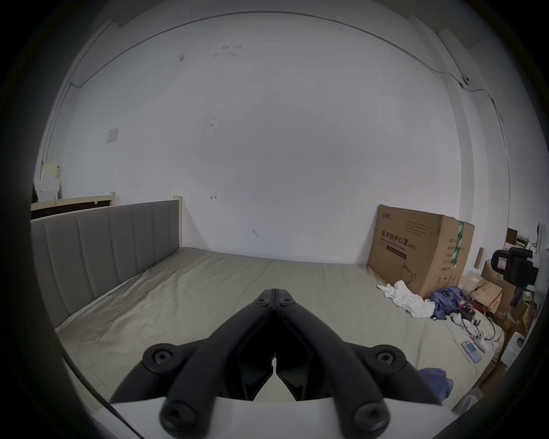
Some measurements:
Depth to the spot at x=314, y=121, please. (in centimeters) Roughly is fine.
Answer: 101 centimeters.
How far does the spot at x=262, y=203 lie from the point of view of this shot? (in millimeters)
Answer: 1104 millimeters.
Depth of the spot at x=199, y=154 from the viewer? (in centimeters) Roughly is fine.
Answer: 105 centimeters.
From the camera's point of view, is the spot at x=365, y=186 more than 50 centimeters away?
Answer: Yes.
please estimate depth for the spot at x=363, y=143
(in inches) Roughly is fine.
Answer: 40 inches.
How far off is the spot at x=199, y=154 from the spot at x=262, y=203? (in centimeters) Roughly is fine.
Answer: 59 centimeters.
